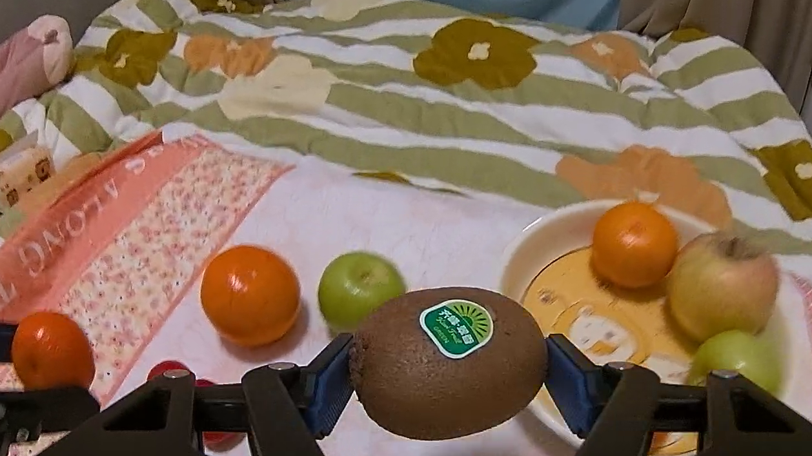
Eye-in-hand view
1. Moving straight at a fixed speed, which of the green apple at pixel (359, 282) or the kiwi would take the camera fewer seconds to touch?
the kiwi
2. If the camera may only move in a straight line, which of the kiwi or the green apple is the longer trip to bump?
the green apple
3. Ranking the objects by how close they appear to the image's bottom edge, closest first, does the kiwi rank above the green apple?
yes
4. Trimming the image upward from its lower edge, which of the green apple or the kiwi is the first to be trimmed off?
the kiwi
